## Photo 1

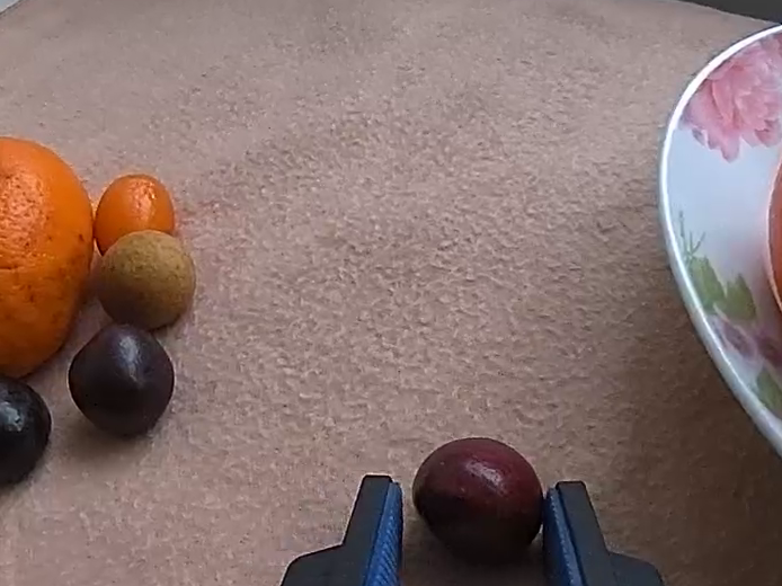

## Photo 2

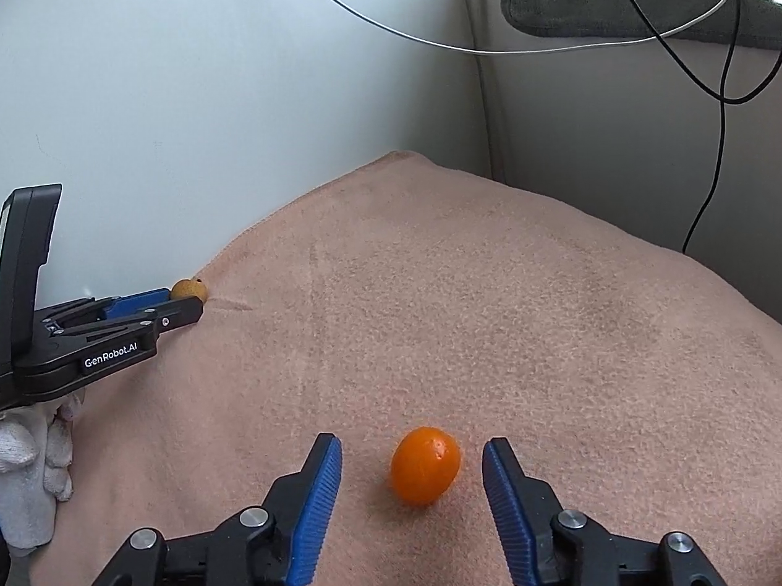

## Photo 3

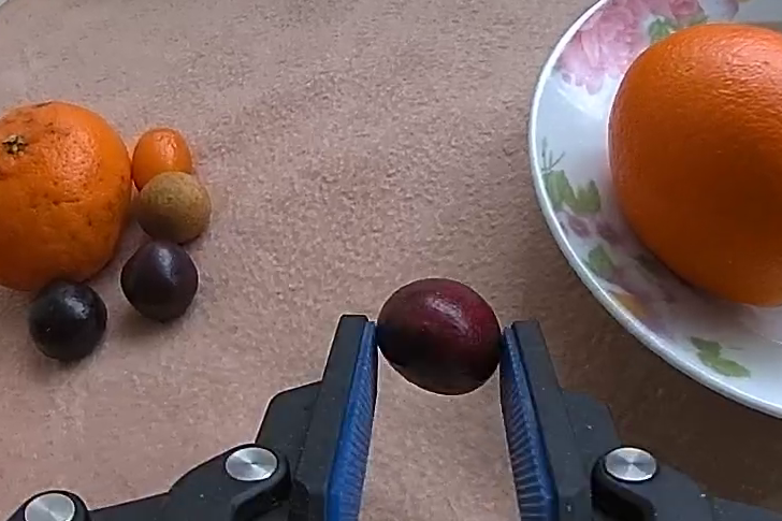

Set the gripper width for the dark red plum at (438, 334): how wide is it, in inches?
0.9 in
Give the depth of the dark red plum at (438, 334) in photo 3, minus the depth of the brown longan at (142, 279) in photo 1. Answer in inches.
-1.7 in
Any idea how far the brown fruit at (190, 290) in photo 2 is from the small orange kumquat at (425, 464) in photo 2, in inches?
8.6 in
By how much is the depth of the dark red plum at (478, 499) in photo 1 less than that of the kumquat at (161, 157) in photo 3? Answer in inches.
4.7 in
